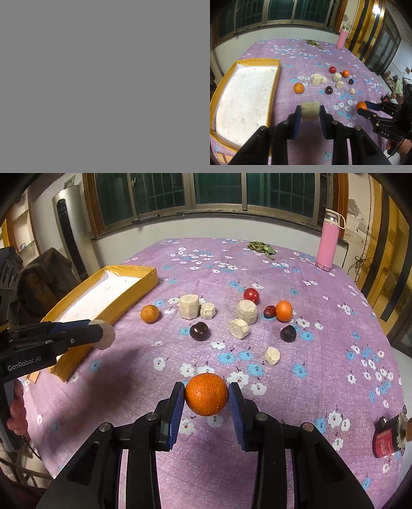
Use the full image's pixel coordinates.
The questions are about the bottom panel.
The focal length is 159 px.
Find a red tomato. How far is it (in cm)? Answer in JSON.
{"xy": [251, 295], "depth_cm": 25.7}
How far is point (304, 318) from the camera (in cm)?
25.0
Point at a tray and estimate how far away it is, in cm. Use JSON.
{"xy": [136, 285], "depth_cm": 29.0}
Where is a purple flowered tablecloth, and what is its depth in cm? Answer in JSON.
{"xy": [334, 328], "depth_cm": 22.9}
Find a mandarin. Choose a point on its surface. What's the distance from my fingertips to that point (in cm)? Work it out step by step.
Where the fingertips would meet: at (206, 389), depth ≈ 12.9 cm
Mandarin: at (206, 394), depth ≈ 10.8 cm
Ahead = object depth - fingertip depth = 10.8 - 12.9 = -2.1 cm
Right of the fingertips ≈ 0.0 cm
Down from the fingertips ≈ -0.2 cm
Total distance = √(ahead² + right² + down²) = √((-2.1)² + 0.0² + (-0.2)²) = 2.1 cm
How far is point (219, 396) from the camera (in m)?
0.110
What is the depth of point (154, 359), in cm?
21.2
